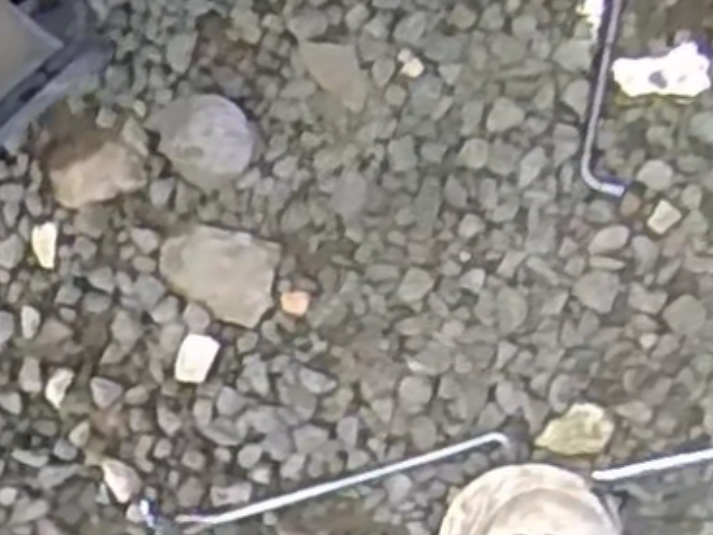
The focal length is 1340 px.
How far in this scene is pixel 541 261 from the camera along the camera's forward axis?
95.3 centimetres

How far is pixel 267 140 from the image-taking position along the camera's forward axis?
38.11 inches

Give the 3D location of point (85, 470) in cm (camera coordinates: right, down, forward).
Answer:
(-20.3, 15.2, 99.4)

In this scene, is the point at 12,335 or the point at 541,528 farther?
the point at 12,335

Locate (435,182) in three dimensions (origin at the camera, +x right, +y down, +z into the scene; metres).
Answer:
(0.055, -0.059, 0.956)

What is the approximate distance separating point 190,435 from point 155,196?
178mm

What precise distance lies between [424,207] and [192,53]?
20.0 cm

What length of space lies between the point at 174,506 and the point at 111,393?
98 millimetres

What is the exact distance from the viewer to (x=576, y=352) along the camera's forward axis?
0.953 meters

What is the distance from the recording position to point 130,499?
3.261 feet

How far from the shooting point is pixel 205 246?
0.973 metres

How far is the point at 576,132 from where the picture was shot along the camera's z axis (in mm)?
941

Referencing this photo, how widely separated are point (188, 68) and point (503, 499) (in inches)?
14.80

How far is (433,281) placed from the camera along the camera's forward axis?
3.148ft

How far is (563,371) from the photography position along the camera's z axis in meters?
0.954

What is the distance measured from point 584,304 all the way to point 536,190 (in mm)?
86

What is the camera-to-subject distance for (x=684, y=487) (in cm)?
95.2

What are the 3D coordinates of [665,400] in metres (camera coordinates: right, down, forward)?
(0.216, 0.094, 0.952)

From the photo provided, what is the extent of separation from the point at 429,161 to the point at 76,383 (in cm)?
30.7
